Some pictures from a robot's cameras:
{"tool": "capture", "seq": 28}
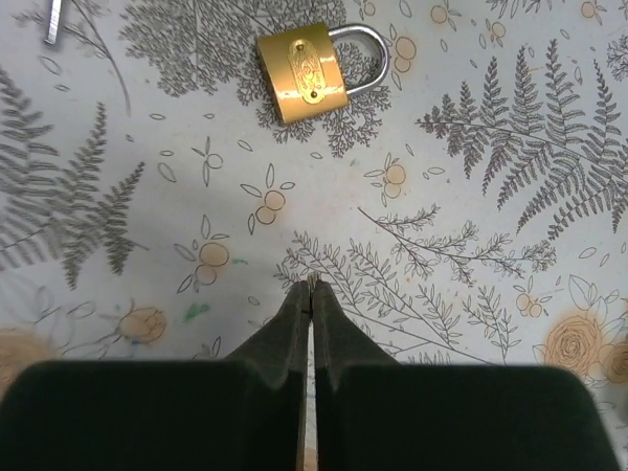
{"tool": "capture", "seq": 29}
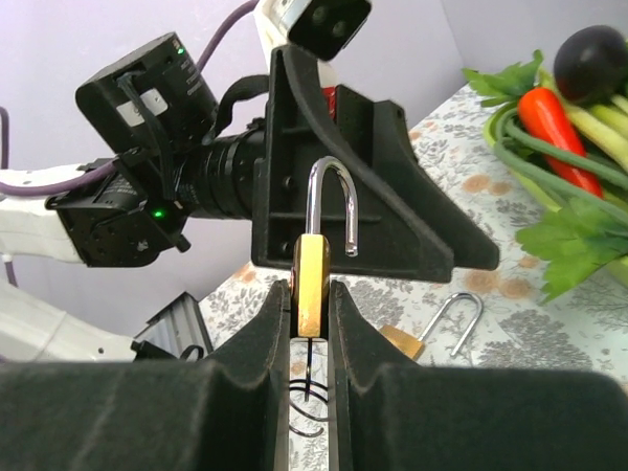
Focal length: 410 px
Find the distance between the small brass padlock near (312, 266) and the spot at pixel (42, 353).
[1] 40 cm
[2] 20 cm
[1]
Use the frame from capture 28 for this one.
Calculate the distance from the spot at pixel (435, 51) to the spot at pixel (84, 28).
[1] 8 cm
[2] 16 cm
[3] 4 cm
[2]
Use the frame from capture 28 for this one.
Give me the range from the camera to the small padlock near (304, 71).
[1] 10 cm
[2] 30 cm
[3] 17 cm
[3]
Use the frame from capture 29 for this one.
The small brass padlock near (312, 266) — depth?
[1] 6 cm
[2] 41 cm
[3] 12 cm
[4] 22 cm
[3]
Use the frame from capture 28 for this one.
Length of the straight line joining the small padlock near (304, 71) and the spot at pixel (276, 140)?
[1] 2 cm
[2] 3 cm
[2]
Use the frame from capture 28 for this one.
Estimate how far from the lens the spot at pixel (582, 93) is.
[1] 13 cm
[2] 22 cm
[2]
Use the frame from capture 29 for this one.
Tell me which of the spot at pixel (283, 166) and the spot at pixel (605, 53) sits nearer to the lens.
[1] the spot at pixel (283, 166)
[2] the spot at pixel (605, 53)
[1]
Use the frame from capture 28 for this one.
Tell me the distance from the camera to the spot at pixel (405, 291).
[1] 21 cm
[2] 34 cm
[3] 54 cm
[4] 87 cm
[1]
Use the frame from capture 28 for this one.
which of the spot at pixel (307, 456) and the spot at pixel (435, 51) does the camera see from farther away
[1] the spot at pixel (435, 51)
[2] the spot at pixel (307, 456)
[1]
